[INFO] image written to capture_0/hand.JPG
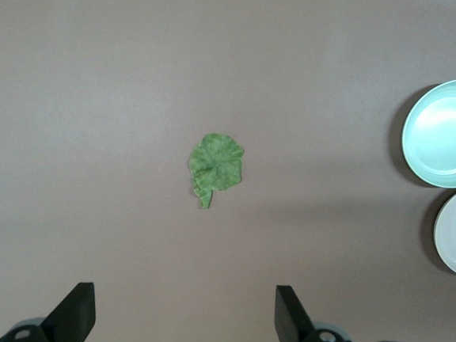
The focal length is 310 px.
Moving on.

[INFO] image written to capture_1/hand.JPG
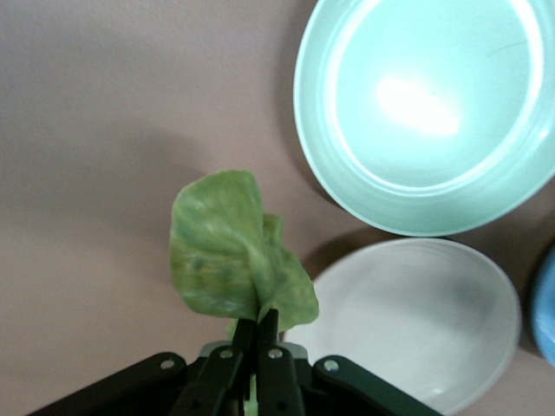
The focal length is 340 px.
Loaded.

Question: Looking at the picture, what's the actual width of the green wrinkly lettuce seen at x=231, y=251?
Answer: 54 millimetres

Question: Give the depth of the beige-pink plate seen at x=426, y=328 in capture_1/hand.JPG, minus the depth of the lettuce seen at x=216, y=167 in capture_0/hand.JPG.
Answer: -313 millimetres

